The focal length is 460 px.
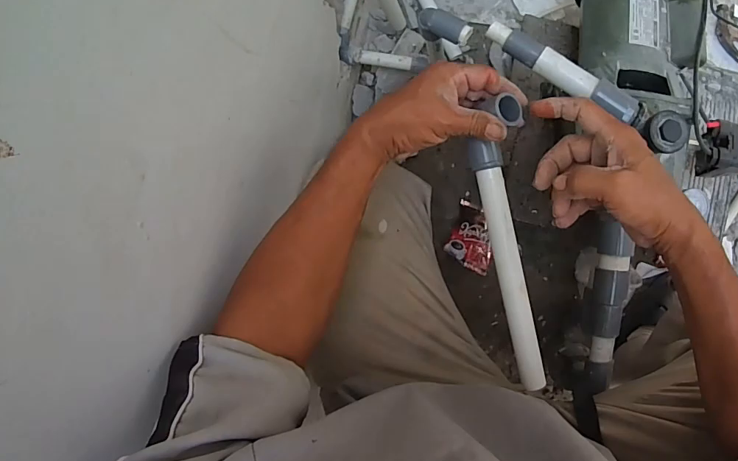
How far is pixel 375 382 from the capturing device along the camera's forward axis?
0.501 meters

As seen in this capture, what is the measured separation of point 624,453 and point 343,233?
14.44 inches

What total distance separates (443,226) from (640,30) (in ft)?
1.466

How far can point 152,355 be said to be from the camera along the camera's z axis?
0.338 metres

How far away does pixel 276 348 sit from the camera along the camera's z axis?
0.365m

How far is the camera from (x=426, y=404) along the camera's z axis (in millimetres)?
355

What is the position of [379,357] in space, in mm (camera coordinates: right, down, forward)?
(7, 145, 507)

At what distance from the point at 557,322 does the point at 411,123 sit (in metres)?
0.512

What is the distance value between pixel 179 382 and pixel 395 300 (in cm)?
27.6

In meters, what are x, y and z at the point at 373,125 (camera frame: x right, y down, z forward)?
(0.003, -0.092, 0.396)

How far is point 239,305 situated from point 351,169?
0.507ft

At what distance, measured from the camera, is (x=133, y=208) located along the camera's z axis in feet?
0.986

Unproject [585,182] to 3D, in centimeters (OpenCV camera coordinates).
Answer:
(16.1, -3.4, 31.2)

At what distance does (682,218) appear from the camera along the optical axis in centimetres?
28.5

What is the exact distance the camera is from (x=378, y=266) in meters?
0.534

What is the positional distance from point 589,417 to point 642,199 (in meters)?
0.278

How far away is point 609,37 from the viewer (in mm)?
472

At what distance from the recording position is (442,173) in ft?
2.556
